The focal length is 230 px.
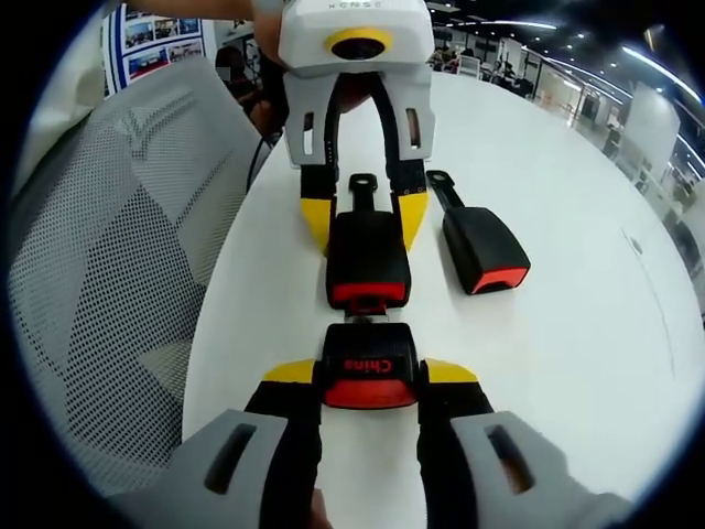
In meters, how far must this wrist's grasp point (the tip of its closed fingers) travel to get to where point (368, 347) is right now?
0.02

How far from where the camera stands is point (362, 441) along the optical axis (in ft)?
0.35

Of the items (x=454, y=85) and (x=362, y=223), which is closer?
(x=362, y=223)

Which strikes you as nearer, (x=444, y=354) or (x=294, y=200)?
(x=444, y=354)

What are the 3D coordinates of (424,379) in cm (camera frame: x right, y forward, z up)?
(3.1, 9.7, -5.4)

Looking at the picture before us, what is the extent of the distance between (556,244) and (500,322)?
0.15m

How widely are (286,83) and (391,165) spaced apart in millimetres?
89

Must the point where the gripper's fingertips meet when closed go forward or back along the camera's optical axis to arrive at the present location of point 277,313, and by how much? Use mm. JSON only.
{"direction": "forward", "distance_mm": 32}

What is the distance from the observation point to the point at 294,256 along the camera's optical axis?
18.9cm

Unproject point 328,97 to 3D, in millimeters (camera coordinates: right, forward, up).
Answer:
(-18, 112, 98)

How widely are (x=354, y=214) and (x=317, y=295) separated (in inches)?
2.59

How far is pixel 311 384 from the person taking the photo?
0.286 ft

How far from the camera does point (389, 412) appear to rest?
0.12m

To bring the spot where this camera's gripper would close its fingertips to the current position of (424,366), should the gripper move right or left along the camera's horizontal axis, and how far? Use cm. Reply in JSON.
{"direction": "right", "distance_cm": 2.9}

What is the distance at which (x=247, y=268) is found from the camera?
7.15 inches

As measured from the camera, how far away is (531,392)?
0.11m

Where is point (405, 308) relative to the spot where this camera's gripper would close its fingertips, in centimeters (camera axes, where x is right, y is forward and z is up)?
(2.9, 3.5, 3.2)

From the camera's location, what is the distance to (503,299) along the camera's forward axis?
0.16 m

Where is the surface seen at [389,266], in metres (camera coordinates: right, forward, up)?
(0.019, 0.143, -0.001)

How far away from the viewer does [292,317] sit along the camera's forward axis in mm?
156

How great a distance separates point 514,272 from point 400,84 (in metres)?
0.15

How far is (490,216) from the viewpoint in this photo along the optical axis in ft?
0.57

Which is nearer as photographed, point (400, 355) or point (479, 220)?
point (400, 355)

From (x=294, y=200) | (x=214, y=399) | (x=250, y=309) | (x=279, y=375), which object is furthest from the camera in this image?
(x=294, y=200)

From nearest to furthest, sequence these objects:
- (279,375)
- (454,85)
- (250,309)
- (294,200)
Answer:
(279,375) < (250,309) < (294,200) < (454,85)

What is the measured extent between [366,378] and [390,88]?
0.16 m

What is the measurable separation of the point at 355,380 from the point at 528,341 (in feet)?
0.45
